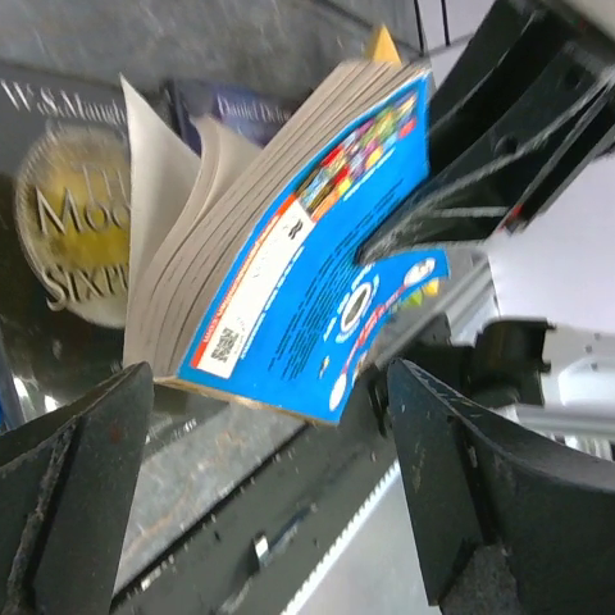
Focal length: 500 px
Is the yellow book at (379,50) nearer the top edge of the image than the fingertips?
Yes.
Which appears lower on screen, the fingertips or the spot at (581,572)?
In the picture, the spot at (581,572) appears lower than the fingertips.
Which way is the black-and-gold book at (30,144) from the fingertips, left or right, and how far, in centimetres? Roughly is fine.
Best guess: 12 centimetres left.
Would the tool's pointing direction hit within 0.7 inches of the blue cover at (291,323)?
no
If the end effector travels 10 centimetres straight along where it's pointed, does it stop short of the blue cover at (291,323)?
no
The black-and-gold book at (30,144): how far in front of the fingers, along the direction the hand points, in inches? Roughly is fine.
5 inches more.
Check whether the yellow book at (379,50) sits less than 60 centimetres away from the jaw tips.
yes
